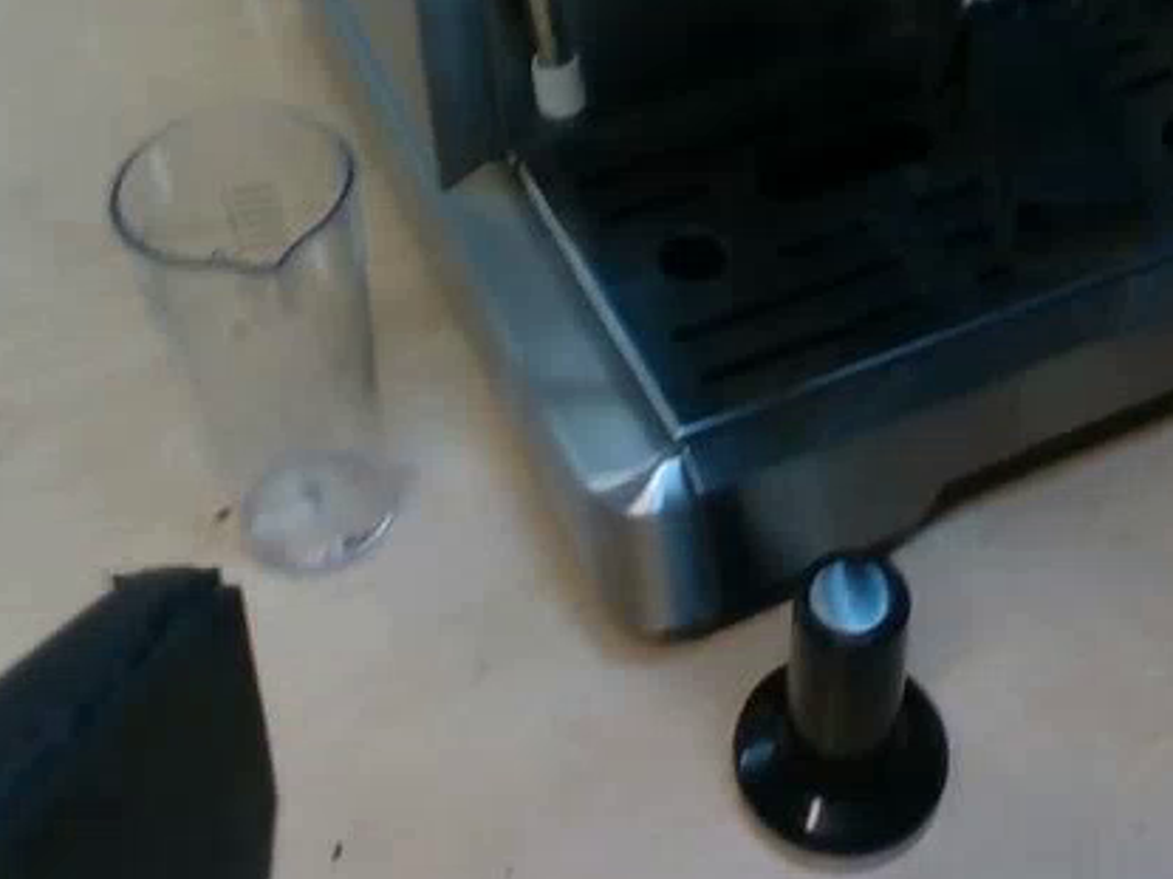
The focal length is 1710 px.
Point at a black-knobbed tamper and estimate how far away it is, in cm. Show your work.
Location: (843, 710)
Endpoints: (747, 706), (931, 706)
Size in pixels = 931 - 747 = 184 px
True size ≈ 4.3 cm
Distance from the camera = focal length * true size / size in pixels = 1710 * 4.3 / 184 = 40.0 cm
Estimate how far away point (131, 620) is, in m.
0.105
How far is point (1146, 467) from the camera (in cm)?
46.5
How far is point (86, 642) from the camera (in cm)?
10.1
